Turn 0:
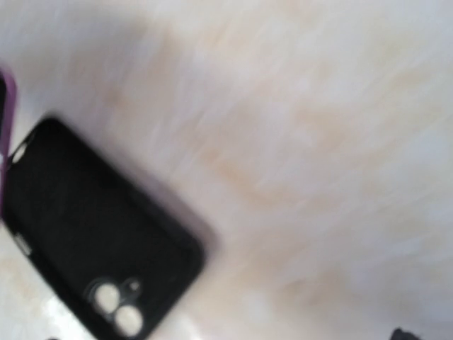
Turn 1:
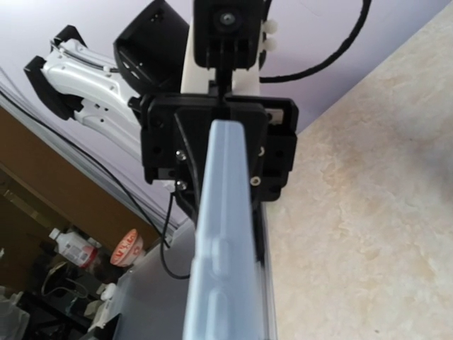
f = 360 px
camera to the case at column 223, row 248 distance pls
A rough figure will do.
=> I'd say 0.07 m.
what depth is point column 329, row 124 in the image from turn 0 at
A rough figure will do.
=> Somewhere near 0.19 m.
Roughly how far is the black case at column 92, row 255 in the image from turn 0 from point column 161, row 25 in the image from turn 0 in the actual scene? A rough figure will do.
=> They're about 0.16 m apart.
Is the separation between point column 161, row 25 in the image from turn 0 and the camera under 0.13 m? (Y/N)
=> N.
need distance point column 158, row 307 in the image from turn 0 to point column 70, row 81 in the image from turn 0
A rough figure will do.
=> approx 0.16 m
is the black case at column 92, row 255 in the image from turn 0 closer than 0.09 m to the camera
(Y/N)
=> N.
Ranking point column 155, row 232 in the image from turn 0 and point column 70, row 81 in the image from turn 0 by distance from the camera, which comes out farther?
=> Point column 70, row 81 in the image from turn 0 sits farther back.
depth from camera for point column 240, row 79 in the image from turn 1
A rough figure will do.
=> That's 0.24 m.
